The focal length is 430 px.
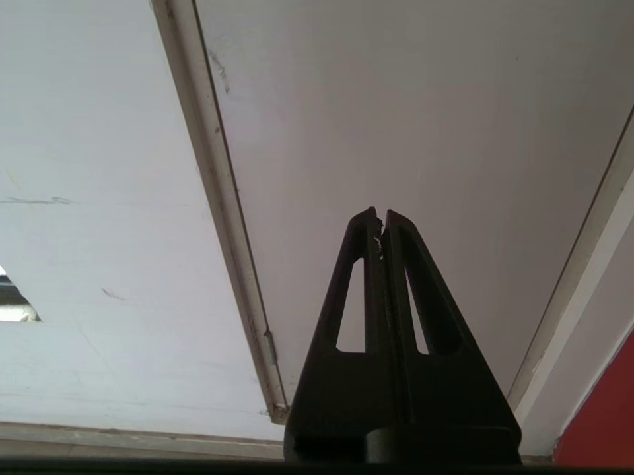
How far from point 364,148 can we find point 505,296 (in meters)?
0.369

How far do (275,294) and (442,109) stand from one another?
43.1 cm

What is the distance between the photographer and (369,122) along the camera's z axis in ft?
1.776

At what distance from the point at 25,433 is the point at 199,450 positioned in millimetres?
498

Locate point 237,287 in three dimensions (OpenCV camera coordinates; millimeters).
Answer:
(-137, 87, 751)

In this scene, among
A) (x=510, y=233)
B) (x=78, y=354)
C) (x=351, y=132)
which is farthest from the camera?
(x=78, y=354)

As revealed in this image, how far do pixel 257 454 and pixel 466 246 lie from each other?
32.23 inches

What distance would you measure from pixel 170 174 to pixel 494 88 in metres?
0.435

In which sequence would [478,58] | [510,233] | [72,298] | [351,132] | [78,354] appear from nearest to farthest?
[478,58] → [351,132] → [510,233] → [72,298] → [78,354]

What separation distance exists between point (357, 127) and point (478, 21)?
0.597 ft

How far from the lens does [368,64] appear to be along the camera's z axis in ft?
1.631

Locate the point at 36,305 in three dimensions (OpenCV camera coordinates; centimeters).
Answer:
(-53.1, 13.0, 83.2)

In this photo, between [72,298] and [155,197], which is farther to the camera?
[72,298]

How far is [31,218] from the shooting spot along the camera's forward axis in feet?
2.239

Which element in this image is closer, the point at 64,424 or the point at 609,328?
the point at 609,328

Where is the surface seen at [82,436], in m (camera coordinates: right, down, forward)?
(-0.637, 0.542, 1.180)

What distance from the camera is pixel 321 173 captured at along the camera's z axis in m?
0.599

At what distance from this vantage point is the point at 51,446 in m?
1.212

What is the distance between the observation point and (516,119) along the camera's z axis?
51.3 cm

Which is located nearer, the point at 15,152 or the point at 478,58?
the point at 478,58

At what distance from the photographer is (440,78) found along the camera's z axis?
49.5cm

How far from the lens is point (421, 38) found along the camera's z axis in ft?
1.545

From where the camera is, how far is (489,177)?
0.568 meters
